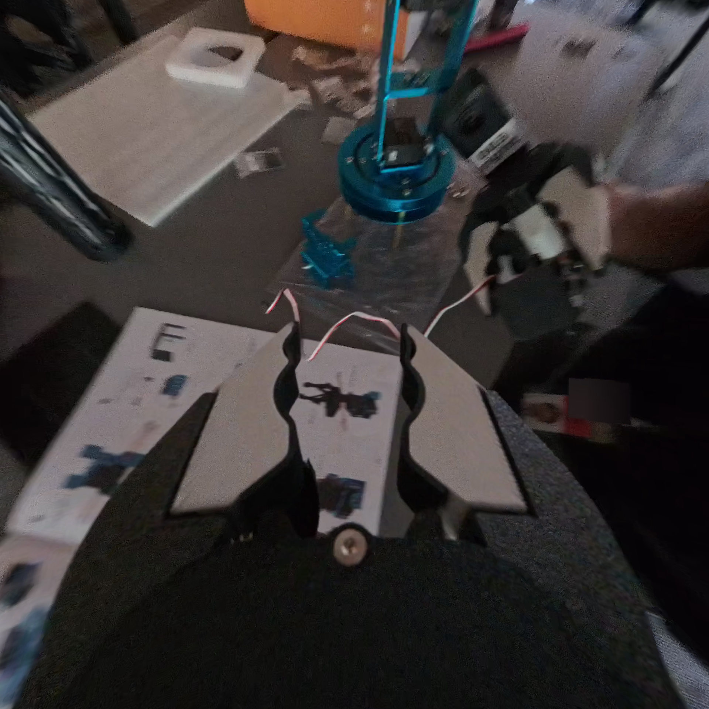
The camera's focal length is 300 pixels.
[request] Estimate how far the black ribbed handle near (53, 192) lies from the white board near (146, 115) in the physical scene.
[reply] Estimated: 10 inches.
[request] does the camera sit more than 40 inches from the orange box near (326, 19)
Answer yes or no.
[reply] No
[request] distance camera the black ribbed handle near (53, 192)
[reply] Somewhere near 10 inches.
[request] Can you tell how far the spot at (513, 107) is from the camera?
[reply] Around 18 inches.
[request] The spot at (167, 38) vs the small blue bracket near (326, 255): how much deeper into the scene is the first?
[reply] My estimate is 7 inches.
